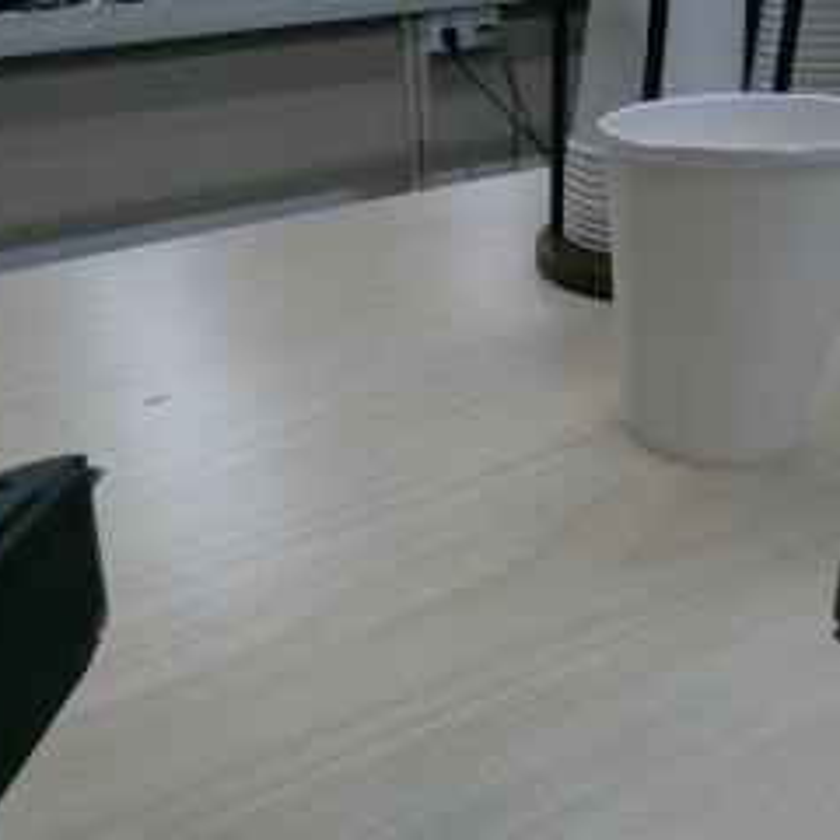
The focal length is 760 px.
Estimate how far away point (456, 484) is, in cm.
22.0
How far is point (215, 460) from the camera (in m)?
0.238
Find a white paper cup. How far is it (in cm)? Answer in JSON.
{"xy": [750, 173], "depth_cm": 17.2}
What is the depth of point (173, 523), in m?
0.212
